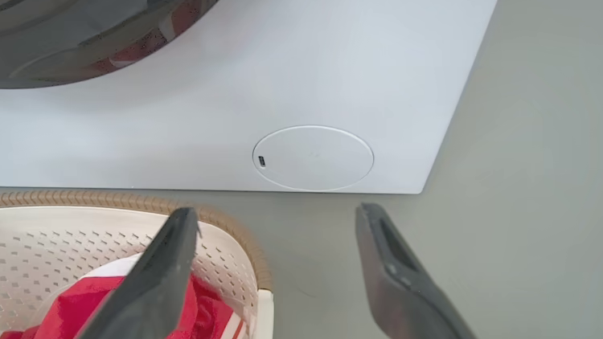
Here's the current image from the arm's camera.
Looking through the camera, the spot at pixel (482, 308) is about 15 inches away.
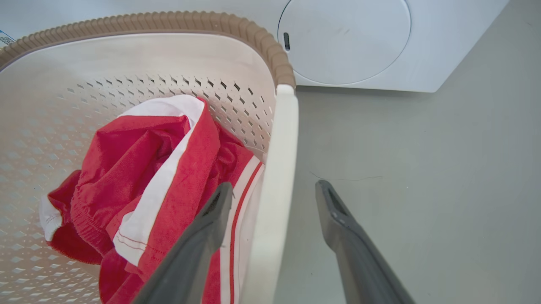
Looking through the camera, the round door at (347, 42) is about 7 inches away.
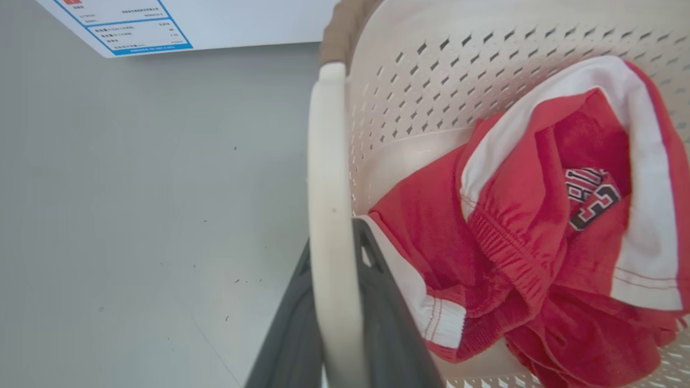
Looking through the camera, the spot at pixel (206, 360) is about 9 inches away.
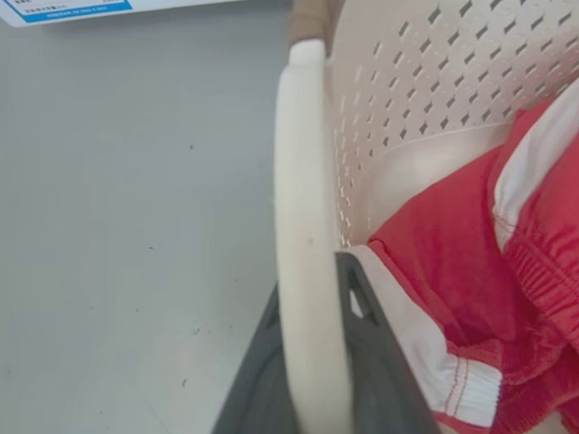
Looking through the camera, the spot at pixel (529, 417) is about 7 inches away.
